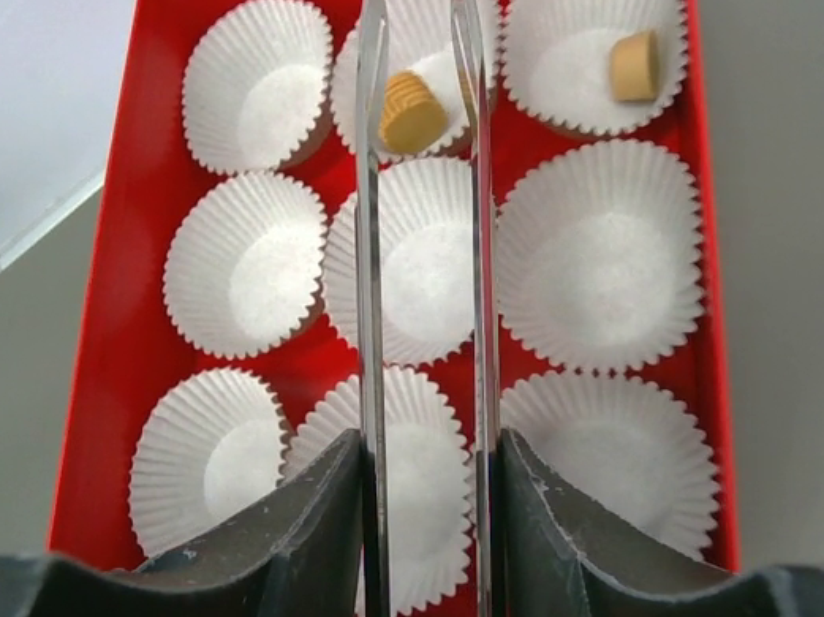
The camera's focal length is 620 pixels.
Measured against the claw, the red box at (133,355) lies left.
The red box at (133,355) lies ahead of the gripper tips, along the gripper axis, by 65 mm.
